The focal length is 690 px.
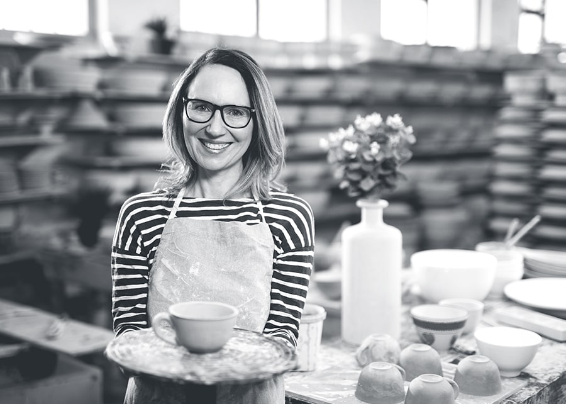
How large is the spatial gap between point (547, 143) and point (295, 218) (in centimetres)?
465

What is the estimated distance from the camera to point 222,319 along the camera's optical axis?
1194 millimetres

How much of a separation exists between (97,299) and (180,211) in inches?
127

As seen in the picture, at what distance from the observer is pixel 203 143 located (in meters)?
1.59

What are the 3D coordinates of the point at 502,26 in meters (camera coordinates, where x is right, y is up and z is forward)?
(3.01, 2.41, 9.52)

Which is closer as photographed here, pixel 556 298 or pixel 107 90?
pixel 556 298

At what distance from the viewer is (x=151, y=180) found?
5000mm

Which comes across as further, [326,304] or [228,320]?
[326,304]

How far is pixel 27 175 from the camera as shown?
466 centimetres

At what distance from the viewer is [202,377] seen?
3.63ft

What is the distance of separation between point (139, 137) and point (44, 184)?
75 cm

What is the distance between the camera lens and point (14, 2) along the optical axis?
4.91 meters

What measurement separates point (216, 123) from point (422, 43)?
7465 mm

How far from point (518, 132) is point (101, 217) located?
3671mm

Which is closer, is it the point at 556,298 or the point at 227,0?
the point at 556,298

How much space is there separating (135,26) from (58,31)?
65 centimetres

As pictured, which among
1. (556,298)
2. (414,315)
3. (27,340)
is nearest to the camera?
(414,315)

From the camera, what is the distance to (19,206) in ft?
16.4

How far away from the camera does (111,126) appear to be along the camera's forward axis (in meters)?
4.89

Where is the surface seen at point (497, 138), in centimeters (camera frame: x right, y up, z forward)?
(193, 58, 626)

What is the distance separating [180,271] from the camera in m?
1.56

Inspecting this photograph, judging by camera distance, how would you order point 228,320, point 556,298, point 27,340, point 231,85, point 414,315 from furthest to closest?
point 27,340 > point 556,298 > point 414,315 > point 231,85 > point 228,320

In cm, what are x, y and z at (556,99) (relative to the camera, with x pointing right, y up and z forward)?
(218, 82, 553)
